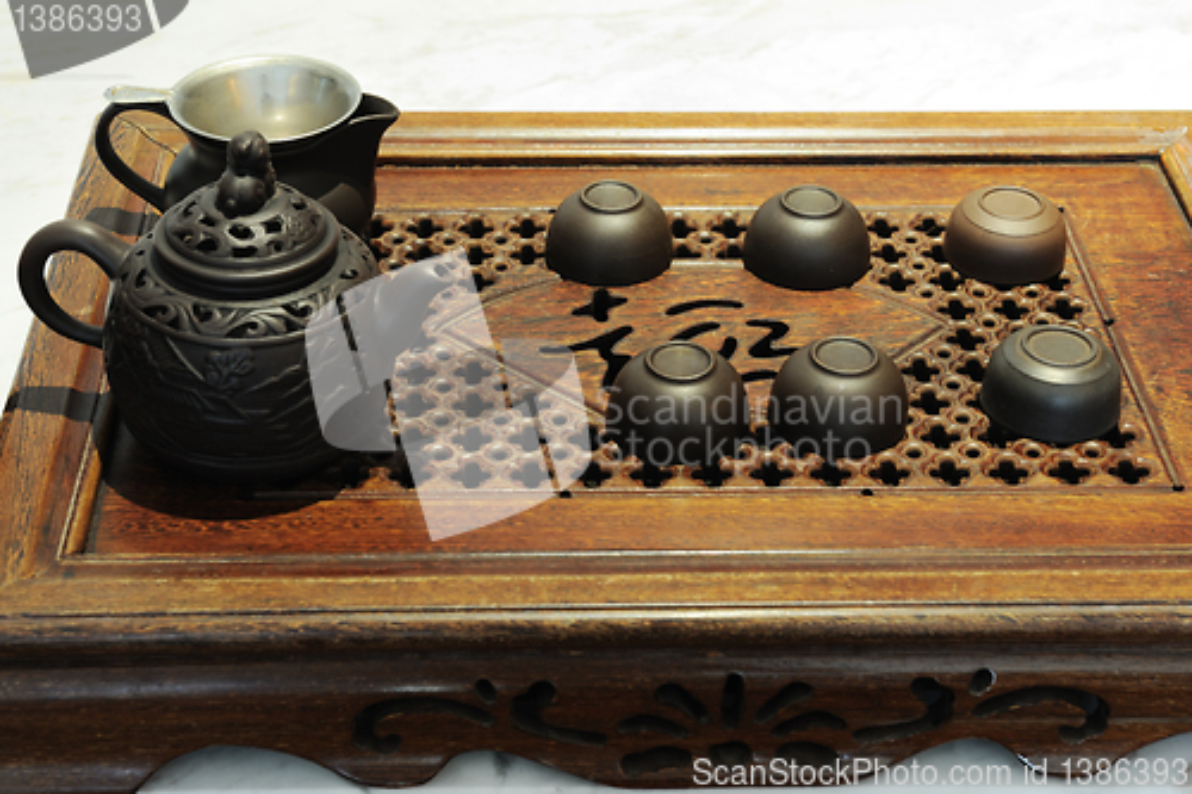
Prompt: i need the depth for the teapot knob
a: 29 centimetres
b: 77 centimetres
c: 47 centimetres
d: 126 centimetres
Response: b: 77 centimetres

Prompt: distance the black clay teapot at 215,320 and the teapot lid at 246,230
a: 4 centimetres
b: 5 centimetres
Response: a: 4 centimetres

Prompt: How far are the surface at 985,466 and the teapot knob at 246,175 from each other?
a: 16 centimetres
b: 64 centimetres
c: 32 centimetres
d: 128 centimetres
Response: c: 32 centimetres

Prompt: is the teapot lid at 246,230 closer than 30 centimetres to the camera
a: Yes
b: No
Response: b: No

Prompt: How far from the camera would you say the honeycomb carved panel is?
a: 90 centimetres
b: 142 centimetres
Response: a: 90 centimetres

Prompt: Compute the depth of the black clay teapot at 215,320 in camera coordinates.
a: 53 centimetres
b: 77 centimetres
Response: b: 77 centimetres

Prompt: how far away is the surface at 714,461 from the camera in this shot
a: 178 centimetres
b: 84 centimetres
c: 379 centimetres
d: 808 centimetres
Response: b: 84 centimetres

